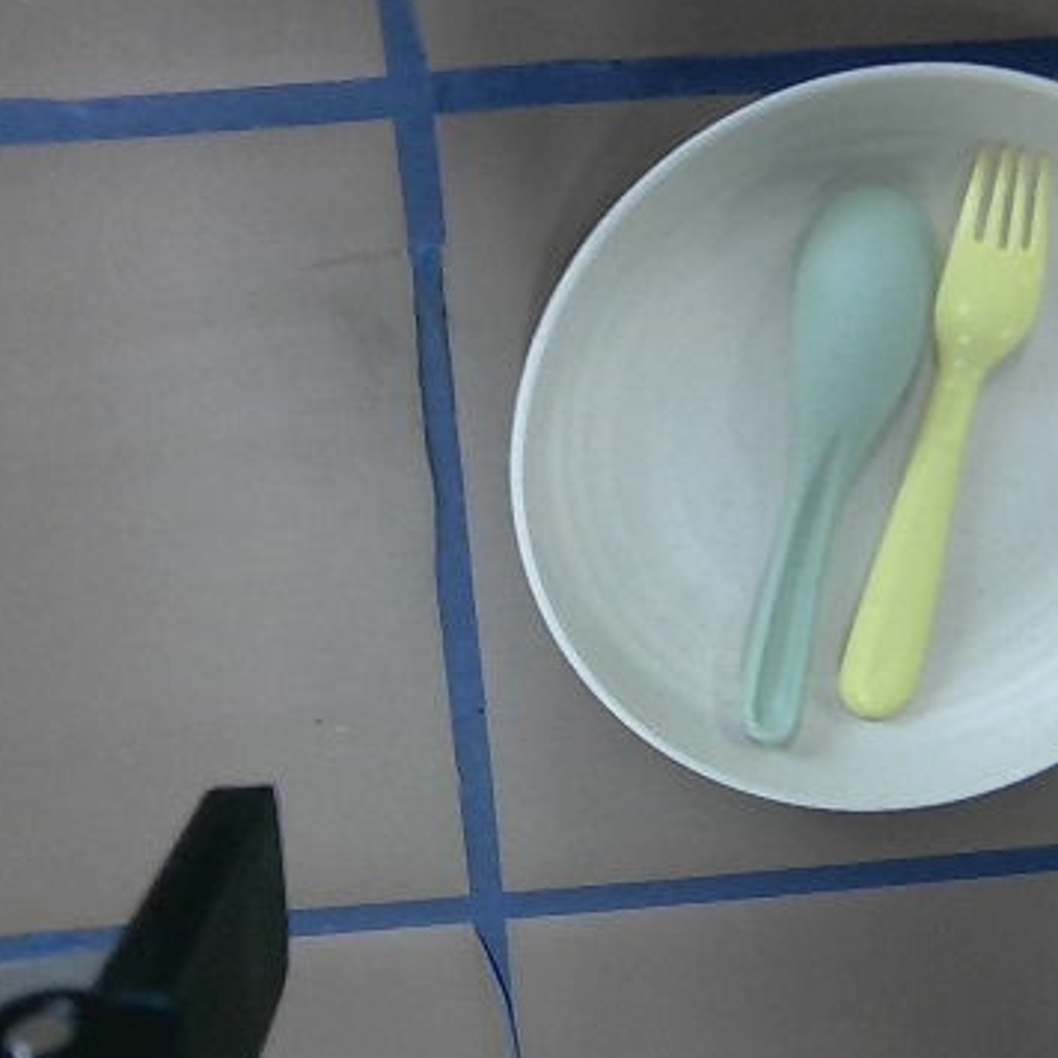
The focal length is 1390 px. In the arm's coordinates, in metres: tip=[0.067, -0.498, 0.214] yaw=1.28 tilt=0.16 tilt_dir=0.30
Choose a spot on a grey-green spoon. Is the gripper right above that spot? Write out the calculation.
Grey-green spoon: at (866, 265)
Going straight down, the gripper lands at: (584, 355)
Offset right in the picture: about 0.071 m
Offset up in the picture: about 0.022 m
Picture right, in the arm's axes = (cos(yaw), sin(yaw)) = (cos(1.28), sin(1.28)) = (0.287, 0.958)
Picture up, in the arm's axes = (-sin(yaw), cos(yaw)) = (-0.958, 0.287)
Move = offset right * picture right + offset up * picture up = 0.071 * (0.287, 0.958) + 0.022 * (-0.958, 0.287) = (-0.001, 0.074) m
Target = tip + move = (0.067, -0.498) + (-0.001, 0.074) = (0.066, -0.424) m
Distance to move = sqrt((-0.001)^2 + 0.074^2) = 0.074 m
Lined up (within 0.02 m)? 0.074 >= 0.02, so no
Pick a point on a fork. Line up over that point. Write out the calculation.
Fork: at (1000, 245)
Going straight down, the gripper lands at: (584, 355)
Offset right in the picture: about 0.103 m
Offset up in the picture: about 0.027 m
Picture right, in the arm's axes = (cos(yaw), sin(yaw)) = (cos(1.28), sin(1.28)) = (0.287, 0.958)
Picture up, in the arm's axes = (-sin(yaw), cos(yaw)) = (-0.958, 0.287)
Move = offset right * picture right + offset up * picture up = 0.103 * (0.287, 0.958) + 0.027 * (-0.958, 0.287) = (0.004, 0.106) m
Target = tip + move = (0.067, -0.498) + (0.004, 0.106) = (0.071, -0.392) m
Distance to move = sqrt(0.004^2 + 0.106^2) = 0.106 m
Already lined up (within 0.02 m)? 0.106 >= 0.02, so no
